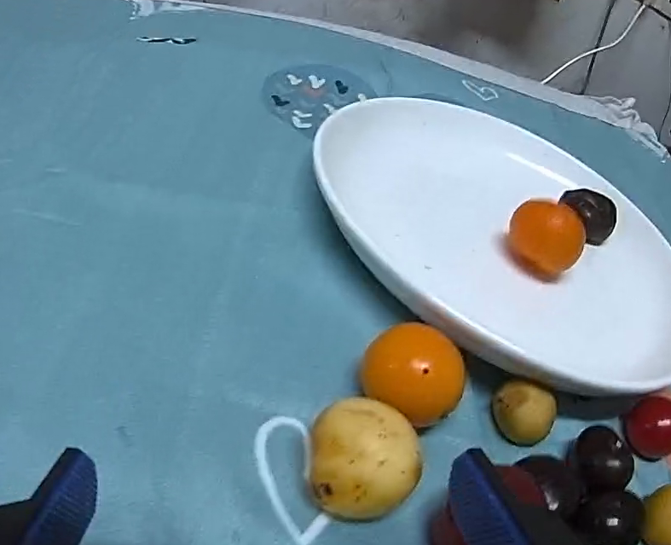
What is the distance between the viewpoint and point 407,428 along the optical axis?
0.158 metres

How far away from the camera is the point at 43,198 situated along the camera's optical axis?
23.0cm

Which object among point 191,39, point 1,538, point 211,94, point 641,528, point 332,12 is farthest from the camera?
point 332,12

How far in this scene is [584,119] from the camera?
54.7 cm

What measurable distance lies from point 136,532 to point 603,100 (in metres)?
0.757

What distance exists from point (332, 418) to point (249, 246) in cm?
11.2

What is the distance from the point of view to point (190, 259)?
0.227 metres

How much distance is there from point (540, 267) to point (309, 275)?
0.126 meters

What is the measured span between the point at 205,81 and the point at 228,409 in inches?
10.80

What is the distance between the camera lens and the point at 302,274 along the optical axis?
0.787 ft

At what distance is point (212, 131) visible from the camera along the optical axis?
317 millimetres

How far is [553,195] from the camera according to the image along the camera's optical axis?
36.3 centimetres

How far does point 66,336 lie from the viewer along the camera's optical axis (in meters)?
0.178

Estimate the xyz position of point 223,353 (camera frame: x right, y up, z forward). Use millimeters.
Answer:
(-42, -31, 195)

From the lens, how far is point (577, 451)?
19.1 cm

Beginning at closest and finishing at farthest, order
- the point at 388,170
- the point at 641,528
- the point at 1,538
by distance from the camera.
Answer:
the point at 1,538
the point at 641,528
the point at 388,170

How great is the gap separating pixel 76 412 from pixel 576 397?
0.714 feet

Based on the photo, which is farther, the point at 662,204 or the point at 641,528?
the point at 662,204

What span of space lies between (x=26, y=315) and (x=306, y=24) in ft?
1.525

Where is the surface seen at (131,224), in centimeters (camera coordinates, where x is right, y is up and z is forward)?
(-9.6, 2.4, 23.4)

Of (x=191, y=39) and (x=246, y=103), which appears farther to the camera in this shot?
(x=191, y=39)

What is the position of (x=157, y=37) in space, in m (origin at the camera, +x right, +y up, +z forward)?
(-0.151, 0.212, 0.413)
